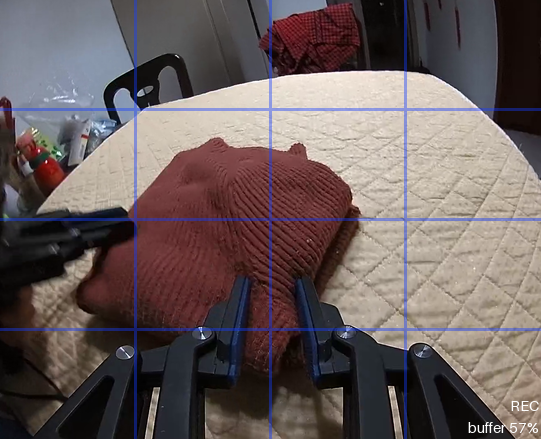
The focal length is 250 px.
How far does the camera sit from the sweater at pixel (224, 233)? 14.2 centimetres
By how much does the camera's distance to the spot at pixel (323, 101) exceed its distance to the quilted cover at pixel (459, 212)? 22.6 centimetres
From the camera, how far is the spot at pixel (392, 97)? 35.1 centimetres
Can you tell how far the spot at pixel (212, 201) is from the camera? 16.2 centimetres
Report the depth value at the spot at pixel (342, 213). 15.4 centimetres
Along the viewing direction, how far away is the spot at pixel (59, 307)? 18.1 centimetres
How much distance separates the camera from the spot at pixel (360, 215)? 18.3 centimetres
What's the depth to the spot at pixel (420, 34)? 211.8 centimetres
